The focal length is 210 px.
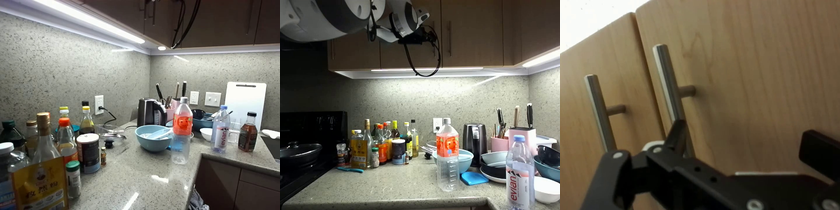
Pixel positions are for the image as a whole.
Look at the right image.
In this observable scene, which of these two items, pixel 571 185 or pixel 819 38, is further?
pixel 571 185

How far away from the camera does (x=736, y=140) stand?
0.557ft

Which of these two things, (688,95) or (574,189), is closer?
(688,95)

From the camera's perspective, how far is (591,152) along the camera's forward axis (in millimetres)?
275

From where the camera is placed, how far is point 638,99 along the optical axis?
21.7 cm

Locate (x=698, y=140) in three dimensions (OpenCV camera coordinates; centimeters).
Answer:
(-0.1, 3.1, 18.9)

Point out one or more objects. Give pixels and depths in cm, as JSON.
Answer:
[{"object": "similar bar handle", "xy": [599, 113], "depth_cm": 20.5}]

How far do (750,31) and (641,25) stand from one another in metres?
0.107

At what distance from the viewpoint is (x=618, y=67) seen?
22.4 centimetres

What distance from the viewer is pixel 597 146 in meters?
0.265

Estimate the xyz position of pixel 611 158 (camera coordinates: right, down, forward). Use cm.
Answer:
(-4.3, 2.6, 10.4)

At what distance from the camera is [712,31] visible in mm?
167

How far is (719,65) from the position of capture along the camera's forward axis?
167 millimetres

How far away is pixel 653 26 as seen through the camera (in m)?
0.196

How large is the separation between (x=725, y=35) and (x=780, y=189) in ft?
0.378

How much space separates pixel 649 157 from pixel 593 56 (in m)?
0.180

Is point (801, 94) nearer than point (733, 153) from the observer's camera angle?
Yes
